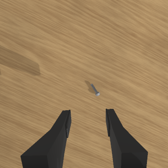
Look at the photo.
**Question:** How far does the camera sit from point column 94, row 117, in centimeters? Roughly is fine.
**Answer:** 21

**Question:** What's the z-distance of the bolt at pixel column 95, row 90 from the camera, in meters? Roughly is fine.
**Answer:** 0.19

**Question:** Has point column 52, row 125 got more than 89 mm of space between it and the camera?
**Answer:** yes

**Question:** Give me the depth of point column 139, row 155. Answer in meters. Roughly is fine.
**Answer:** 0.08

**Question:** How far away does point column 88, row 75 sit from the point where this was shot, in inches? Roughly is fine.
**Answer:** 8

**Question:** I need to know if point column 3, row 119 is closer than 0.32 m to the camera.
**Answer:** yes

